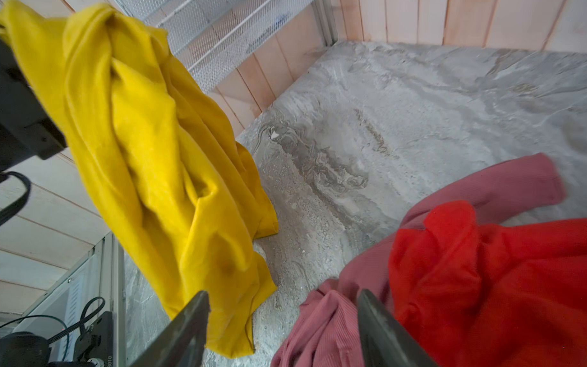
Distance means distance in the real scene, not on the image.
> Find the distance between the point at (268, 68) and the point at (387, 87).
Just about 12.4 inches.
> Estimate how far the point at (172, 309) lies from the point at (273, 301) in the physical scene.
I get 5.6 inches.
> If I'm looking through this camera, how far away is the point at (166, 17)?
It's roughly 15.1 inches from the lens.
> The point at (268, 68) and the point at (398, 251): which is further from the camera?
I'd go with the point at (268, 68).
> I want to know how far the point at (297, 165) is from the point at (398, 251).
Just about 9.0 inches.
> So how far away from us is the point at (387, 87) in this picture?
I'd say 15.4 inches.
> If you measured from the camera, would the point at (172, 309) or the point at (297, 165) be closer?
The point at (172, 309).
